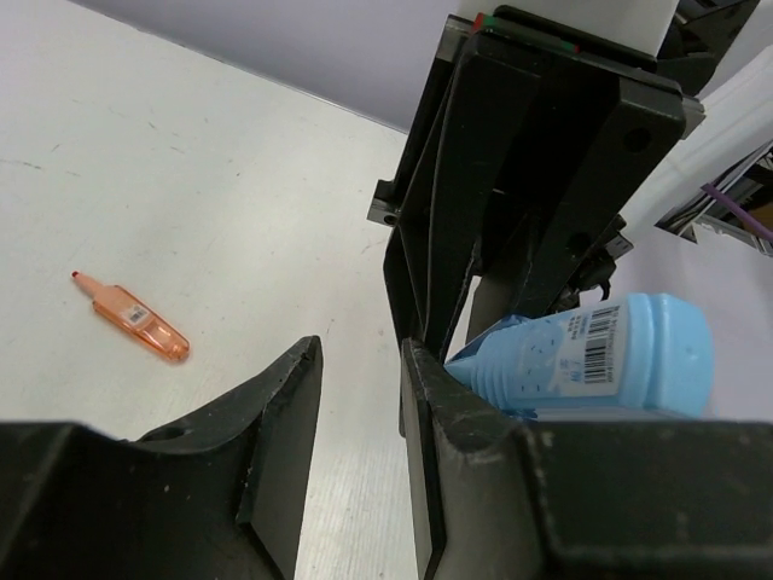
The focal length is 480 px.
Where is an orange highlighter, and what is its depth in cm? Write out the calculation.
Position in the image: (116, 305)
Edges: (73, 274), (188, 354)
Apparent size = sqrt((188 - 73)^2 + (354 - 274)^2) = 140 px
True size ≈ 11.8 cm
Depth = focal length * true size / apparent size = 480 * 11.8 / 140 = 40.5 cm
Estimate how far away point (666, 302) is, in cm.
7.9
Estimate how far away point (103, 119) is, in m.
0.501
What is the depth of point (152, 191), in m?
0.467
